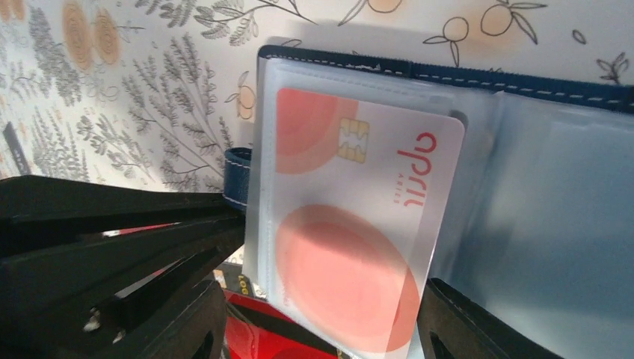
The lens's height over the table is 4 in.
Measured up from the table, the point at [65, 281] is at 3 in.
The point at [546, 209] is 0 in above the table.
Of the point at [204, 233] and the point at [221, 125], the point at [204, 233] is higher.
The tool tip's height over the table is 1 in.
